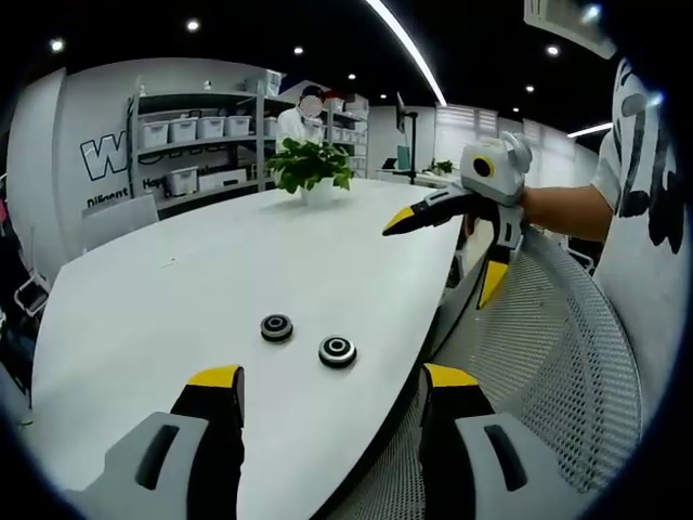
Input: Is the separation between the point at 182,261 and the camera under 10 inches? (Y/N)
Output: N
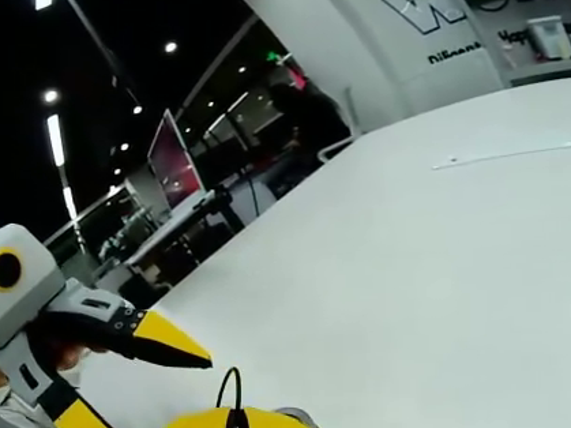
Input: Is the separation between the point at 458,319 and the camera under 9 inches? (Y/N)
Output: Y
